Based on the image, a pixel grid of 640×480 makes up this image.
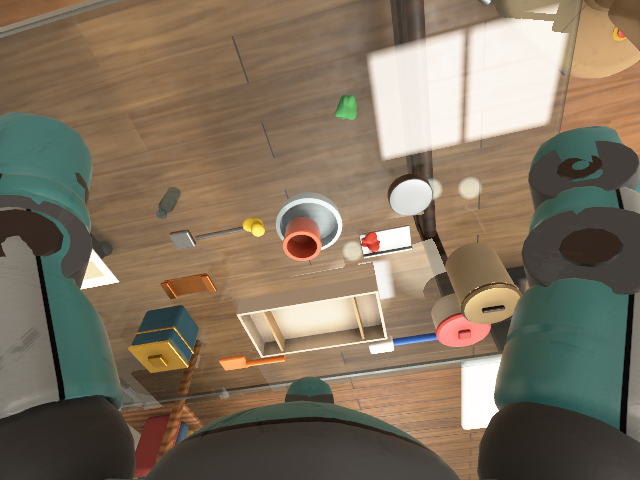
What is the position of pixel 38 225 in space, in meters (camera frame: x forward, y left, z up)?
(0.068, 0.052, 0.003)

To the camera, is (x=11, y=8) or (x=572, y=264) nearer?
(x=572, y=264)

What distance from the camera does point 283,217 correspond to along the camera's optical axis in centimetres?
62.2

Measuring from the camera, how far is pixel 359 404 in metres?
2.535

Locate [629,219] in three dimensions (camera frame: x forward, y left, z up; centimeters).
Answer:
(6.9, -5.8, 0.4)

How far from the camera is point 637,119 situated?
1.304m

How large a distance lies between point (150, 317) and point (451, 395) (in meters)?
2.283

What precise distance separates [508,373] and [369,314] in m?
0.738

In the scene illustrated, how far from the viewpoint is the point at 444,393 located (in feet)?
8.041

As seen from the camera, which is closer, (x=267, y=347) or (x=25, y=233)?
(x=25, y=233)

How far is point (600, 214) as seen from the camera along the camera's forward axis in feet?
0.238

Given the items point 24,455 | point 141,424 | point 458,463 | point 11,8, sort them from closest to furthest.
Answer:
point 24,455 < point 11,8 < point 141,424 < point 458,463

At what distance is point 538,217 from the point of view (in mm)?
84

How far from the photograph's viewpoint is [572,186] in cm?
8.2

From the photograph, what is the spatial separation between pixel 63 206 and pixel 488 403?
1743mm

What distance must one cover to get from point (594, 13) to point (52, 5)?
1.458 metres

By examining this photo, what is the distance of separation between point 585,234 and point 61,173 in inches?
4.35

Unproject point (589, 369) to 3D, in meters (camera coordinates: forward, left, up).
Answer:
(0.055, -0.040, -0.019)

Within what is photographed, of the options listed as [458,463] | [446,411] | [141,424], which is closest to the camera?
[141,424]

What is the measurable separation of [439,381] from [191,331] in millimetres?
2021

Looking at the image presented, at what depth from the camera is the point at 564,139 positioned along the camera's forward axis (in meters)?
0.093

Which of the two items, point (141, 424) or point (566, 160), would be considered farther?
point (141, 424)

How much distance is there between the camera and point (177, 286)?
2.387 feet
